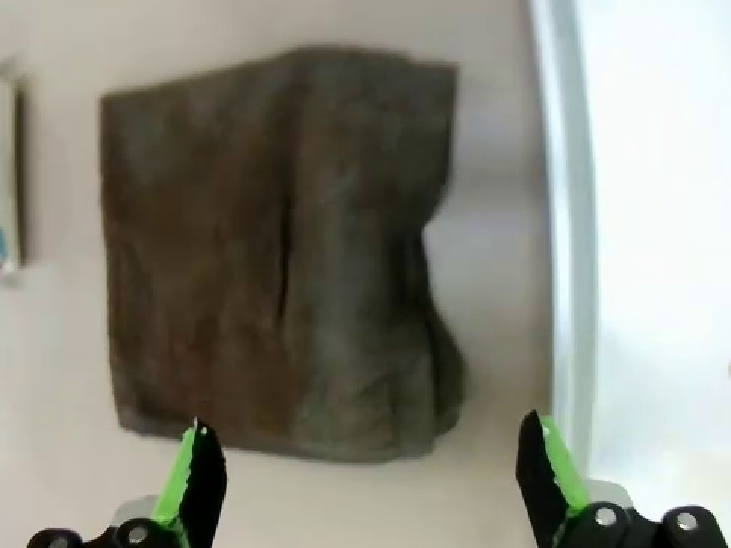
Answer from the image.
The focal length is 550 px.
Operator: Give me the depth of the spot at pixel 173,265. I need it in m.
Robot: Roughly 0.240m
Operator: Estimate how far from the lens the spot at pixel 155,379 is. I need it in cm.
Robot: Roughly 24.9cm
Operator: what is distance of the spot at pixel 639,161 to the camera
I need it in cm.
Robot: Roughly 18.4cm
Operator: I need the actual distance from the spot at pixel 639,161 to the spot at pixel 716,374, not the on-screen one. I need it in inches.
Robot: Roughly 3.5in
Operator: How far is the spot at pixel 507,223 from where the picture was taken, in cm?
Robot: Roughly 20.4cm
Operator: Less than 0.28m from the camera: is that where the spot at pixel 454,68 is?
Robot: Yes
